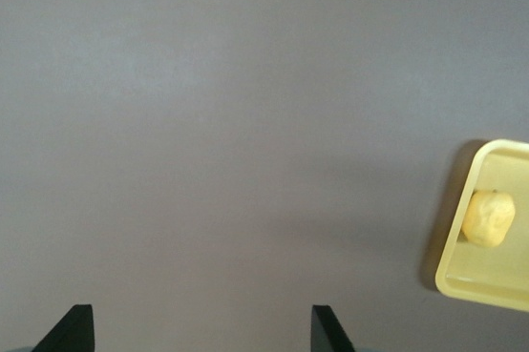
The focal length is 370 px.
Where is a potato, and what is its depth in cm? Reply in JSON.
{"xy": [489, 217], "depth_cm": 55.5}
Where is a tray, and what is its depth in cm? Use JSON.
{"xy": [491, 286], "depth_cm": 61.3}
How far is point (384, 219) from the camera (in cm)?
60.4
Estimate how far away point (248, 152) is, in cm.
60.0
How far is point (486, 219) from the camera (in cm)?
55.7
